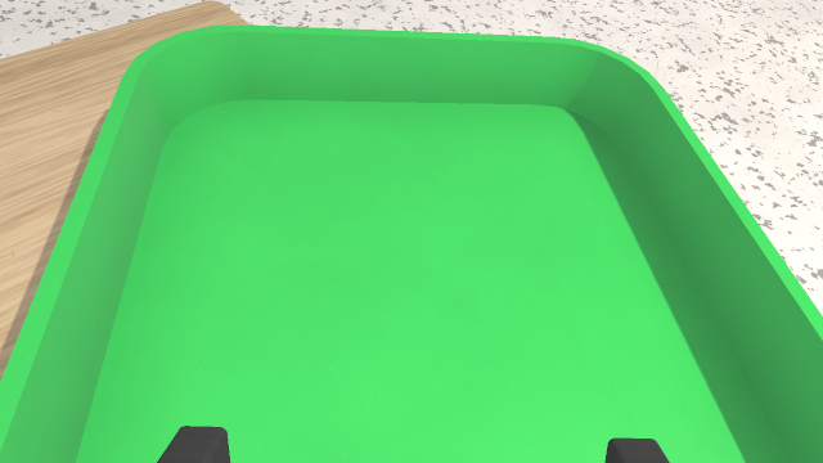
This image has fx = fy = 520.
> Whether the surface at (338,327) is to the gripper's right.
no
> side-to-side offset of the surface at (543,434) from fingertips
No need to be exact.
5 cm right
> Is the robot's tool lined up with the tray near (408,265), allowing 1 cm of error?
no
